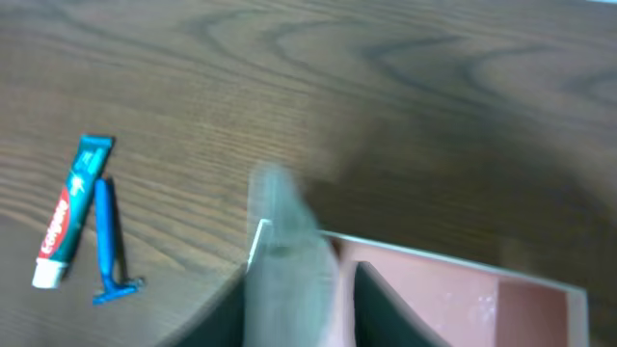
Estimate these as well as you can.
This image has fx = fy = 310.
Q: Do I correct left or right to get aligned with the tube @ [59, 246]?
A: Left.
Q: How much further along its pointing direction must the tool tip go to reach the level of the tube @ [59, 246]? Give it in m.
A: 0.153 m.
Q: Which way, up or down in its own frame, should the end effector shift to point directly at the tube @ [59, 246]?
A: Down.
